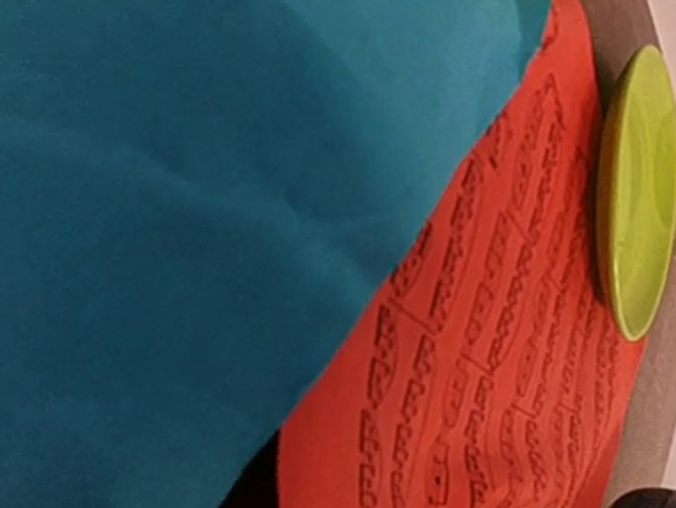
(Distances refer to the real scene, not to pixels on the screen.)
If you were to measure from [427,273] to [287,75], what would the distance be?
2.68 inches

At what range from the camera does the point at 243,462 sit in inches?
3.59

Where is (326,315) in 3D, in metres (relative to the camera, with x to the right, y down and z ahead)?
(-0.002, 0.010, 0.099)

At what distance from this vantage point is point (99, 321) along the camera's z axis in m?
0.08

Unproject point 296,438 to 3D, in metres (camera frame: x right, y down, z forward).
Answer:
(-0.008, 0.035, 0.110)

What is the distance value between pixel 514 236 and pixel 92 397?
0.14m

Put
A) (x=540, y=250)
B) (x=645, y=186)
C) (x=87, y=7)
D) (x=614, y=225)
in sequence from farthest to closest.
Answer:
(x=645, y=186)
(x=614, y=225)
(x=540, y=250)
(x=87, y=7)

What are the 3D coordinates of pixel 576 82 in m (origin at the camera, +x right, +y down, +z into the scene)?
(0.090, -0.066, 0.209)

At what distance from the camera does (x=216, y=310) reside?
0.09 m

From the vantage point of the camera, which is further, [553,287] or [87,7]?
[553,287]

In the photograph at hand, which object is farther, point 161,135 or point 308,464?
point 308,464

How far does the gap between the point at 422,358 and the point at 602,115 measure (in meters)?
0.16

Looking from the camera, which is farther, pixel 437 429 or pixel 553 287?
pixel 553 287

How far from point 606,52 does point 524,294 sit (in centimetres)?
13.7

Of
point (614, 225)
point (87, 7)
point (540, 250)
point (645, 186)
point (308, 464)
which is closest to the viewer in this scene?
point (87, 7)

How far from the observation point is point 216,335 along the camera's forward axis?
9.0cm

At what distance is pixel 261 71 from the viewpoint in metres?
0.09

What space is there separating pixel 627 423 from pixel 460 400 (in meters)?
0.27

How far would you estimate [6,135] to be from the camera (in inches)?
2.65

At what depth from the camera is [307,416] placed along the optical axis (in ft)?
0.37

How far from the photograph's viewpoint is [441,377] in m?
0.16

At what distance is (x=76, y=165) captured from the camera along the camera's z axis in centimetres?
7.5

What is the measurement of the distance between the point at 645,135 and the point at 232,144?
26.9 centimetres
